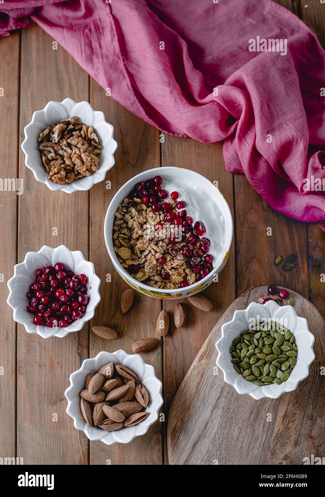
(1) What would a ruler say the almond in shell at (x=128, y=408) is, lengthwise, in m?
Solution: 0.033
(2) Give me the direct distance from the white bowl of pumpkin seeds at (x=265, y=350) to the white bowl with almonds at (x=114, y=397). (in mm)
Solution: 178
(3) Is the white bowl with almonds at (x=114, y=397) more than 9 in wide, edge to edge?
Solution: No
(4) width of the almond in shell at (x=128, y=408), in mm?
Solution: 17
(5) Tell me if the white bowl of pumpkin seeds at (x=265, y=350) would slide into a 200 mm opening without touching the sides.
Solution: Yes
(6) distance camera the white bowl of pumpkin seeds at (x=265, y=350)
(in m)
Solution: 0.785
